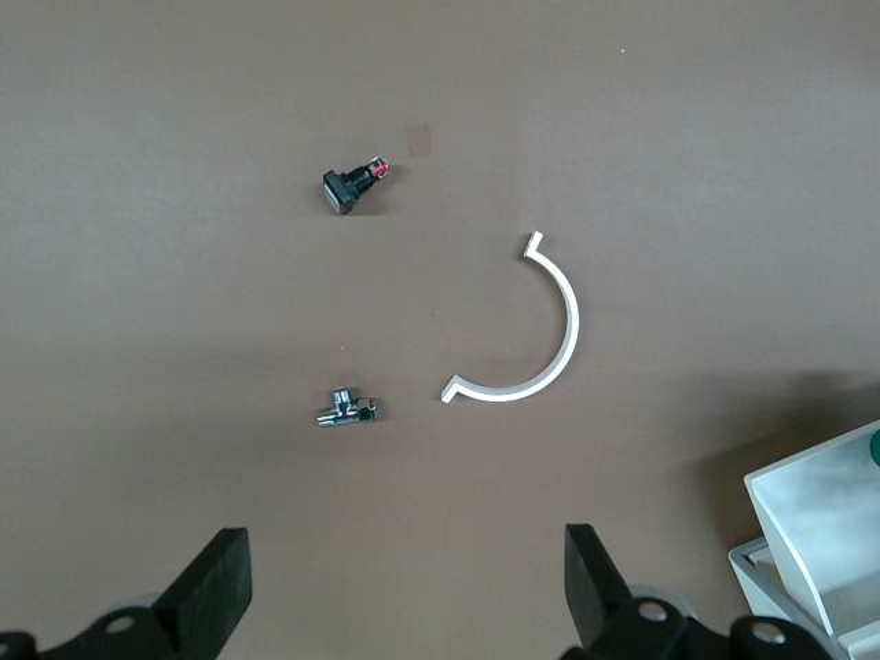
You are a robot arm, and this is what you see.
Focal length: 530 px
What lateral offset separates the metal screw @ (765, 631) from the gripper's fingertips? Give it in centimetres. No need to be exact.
right by 7 cm
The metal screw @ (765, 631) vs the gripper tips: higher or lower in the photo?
lower
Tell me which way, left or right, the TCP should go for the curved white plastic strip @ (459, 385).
right
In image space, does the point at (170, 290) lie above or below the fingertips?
above
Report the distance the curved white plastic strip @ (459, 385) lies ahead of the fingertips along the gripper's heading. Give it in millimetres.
384 mm
